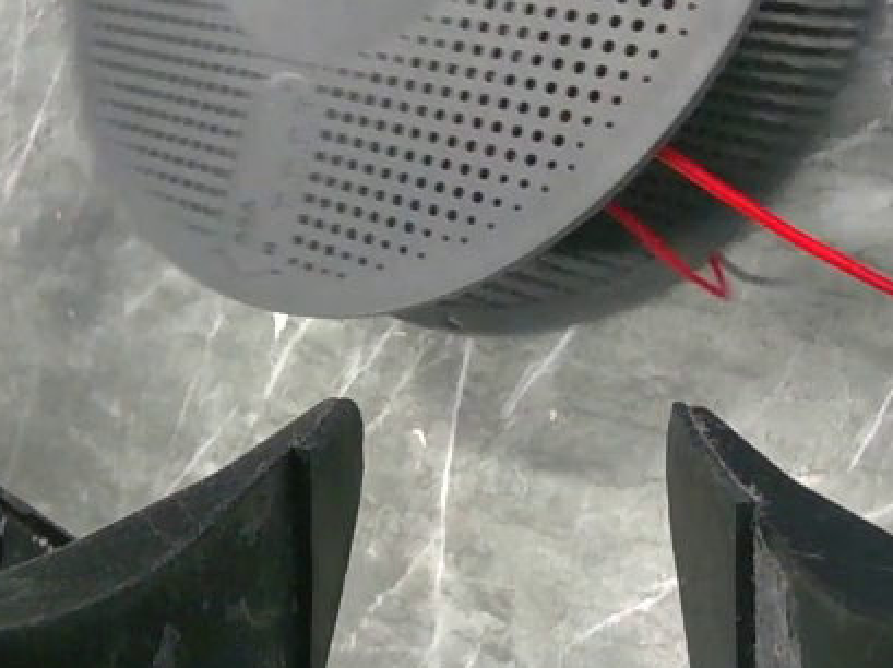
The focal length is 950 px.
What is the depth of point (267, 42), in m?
0.21
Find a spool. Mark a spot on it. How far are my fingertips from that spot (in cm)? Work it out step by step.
Where the fingertips would meet: at (513, 427), depth ≈ 14.9 cm
Spool: at (400, 60), depth ≈ 19.7 cm
Ahead = object depth − fingertip depth = 19.7 − 14.9 = 4.8 cm
Right of the fingertips ≈ -2.5 cm
Down from the fingertips ≈ -7.0 cm
Distance = √(ahead² + right² + down²) = √(4.8² + (-2.5)² + (-7.0)²) = 8.8 cm
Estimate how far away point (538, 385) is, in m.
0.25
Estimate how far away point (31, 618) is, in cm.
6.5
